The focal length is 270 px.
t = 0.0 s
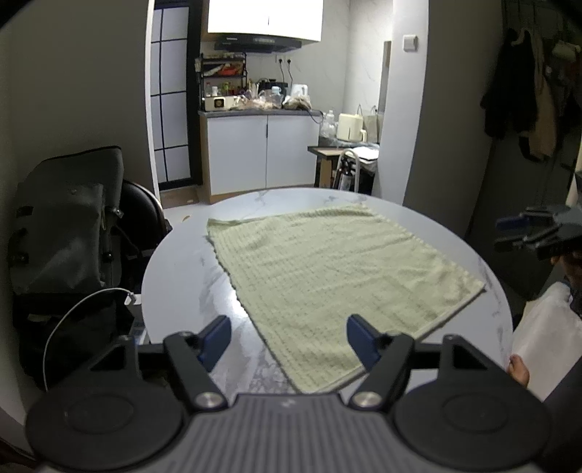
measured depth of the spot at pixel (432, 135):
112 cm
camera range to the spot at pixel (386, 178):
134 cm
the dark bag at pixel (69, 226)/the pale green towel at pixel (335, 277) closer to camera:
the pale green towel
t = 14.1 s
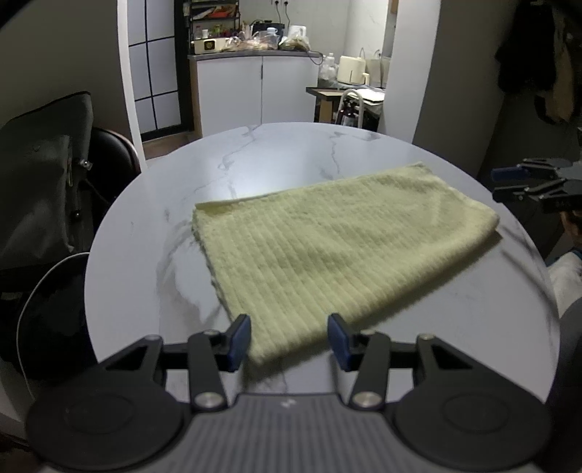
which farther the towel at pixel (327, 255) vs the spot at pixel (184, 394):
the towel at pixel (327, 255)
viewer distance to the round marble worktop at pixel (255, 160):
34 cm
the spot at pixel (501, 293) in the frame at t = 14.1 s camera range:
20 cm
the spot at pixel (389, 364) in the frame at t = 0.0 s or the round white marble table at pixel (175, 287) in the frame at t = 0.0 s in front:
the spot at pixel (389, 364) in the frame at t = 0.0 s
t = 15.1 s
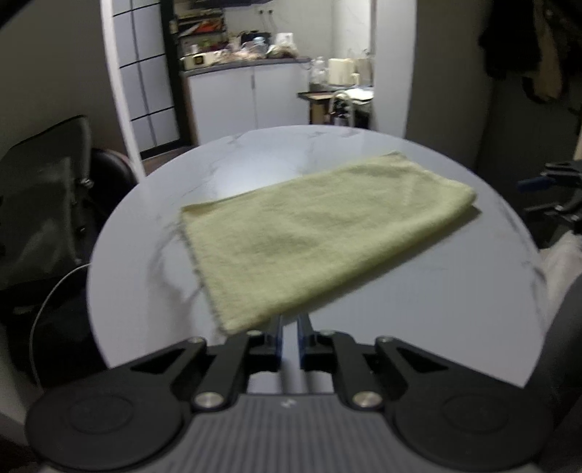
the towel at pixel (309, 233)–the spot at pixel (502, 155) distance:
186 cm
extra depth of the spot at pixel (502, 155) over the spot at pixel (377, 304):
107 cm
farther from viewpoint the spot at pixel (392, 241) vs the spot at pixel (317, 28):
the spot at pixel (317, 28)
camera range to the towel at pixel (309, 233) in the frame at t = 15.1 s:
25 cm
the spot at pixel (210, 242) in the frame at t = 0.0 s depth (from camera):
42 cm
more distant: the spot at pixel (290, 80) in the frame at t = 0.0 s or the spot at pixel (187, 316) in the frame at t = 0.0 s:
the spot at pixel (290, 80) in the frame at t = 0.0 s
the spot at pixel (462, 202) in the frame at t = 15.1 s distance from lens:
27 cm
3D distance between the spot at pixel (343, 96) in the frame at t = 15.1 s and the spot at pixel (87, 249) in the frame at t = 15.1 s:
130 cm
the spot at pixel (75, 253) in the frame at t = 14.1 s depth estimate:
42 cm
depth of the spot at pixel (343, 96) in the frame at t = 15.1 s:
118 cm
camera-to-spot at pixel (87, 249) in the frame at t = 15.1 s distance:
47 cm
